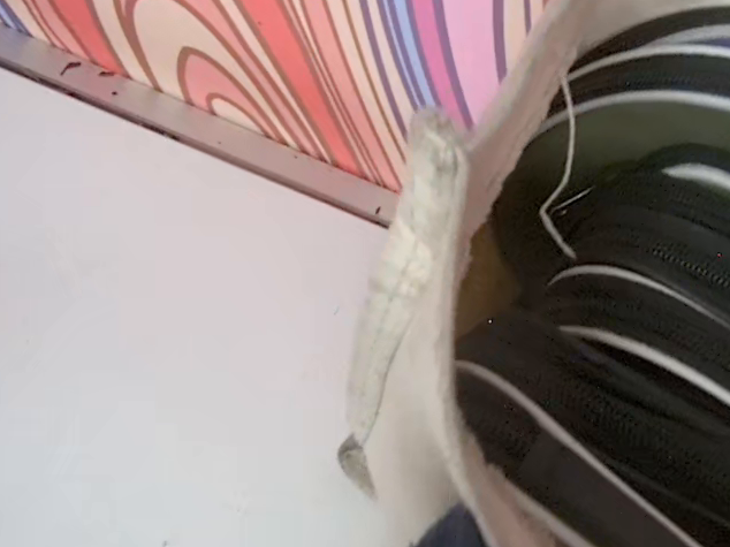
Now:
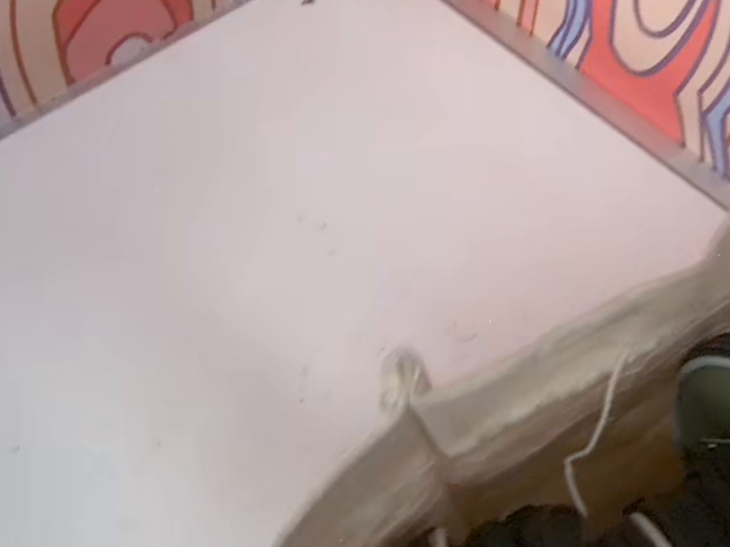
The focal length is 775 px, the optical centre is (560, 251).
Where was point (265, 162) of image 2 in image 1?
out of view
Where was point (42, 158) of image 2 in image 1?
out of view
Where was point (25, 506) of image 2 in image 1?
out of view
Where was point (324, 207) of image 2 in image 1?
out of view
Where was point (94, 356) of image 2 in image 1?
out of view
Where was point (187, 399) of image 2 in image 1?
out of view
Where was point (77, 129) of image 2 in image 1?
out of view
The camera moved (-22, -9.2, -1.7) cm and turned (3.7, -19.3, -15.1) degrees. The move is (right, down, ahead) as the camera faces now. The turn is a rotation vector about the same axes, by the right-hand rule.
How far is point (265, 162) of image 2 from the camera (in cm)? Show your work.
Match in image 1: out of view, so can't triangulate
Depth ≈ 46.2 cm
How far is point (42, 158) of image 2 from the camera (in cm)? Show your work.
Match in image 1: out of view, so can't triangulate
Depth ≈ 44.1 cm
